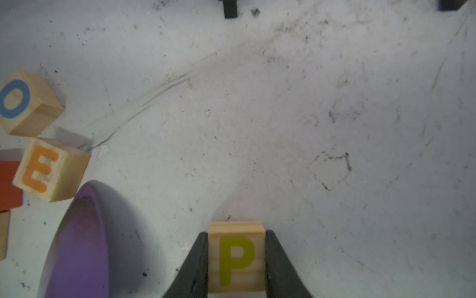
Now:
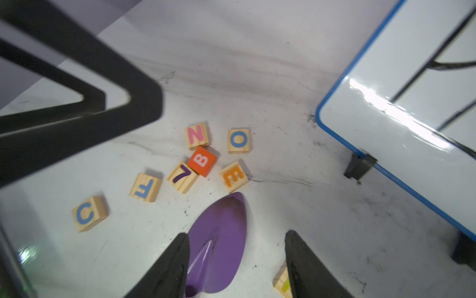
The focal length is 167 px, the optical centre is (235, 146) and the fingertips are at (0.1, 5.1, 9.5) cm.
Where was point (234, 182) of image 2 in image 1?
[46, 177]
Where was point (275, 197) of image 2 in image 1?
[146, 142]
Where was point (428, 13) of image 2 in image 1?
out of view
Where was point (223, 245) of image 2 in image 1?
out of view
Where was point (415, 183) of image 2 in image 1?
out of view
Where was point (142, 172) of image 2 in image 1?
out of view
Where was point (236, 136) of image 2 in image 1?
[7, 97]
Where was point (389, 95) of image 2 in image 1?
out of view
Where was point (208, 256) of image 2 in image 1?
out of view
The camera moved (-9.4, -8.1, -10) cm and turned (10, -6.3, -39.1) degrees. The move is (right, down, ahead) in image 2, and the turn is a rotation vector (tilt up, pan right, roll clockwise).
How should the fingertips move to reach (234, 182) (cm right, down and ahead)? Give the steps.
Same point in image 1: (46, 177)
Lens distortion: small
Corrected for the turn = (46, 177) rotated by (-10, 6.3, 39.1) degrees = (96, 93)
Parallax in x = 96 - 234 = -138 px
Pixels from centre = 96 - 235 = -139 px
Depth = (focal length * move right - pixels from centre * move ahead) / parallax = (167 * (-9.4) - (-139) * (-10)) / (-138) = (-1569.8 - 1390) / (-138) = -2959.8 / (-138) = 21.4 cm
Right of the camera ≈ -0.1 cm
Down from the camera ≈ 4.2 cm
From the fingertips = (right, down, depth) - fingertips = (-0.1, 4.2, 21.4) - (0.1, 5.1, 9.5) = (-0.2, -0.9, 11.9) cm
Would the fingertips close on that exact spot? no
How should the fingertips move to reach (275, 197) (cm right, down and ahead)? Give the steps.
Same point in image 1: (146, 142)
Lens distortion: small
Corrected for the turn = (146, 142) rotated by (-10, 6.3, 39.1) degrees = (180, 122)
Parallax in x = 180 - 275 = -95 px
Pixels from centre = 180 - 235 = -55 px
Depth = (focal length * move right - pixels from centre * move ahead) / parallax = (167 * (-9.4) - (-55) * (-10)) / (-95) = (-1569.8 - 550) / (-95) = -2119.8 / (-95) = 22.3 cm
Right of the camera ≈ 5.4 cm
Down from the camera ≈ 6.4 cm
From the fingertips = (right, down, depth) - fingertips = (5.4, 6.4, 22.3) - (0.1, 5.1, 9.5) = (5.3, 1.3, 12.8) cm
Would the fingertips close on that exact spot? no
